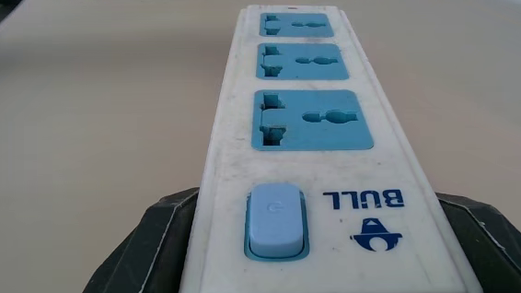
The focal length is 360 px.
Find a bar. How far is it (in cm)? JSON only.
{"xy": [307, 146], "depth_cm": 9.1}
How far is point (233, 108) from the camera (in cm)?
10.8
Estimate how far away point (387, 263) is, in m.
0.065
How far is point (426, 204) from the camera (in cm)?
7.5
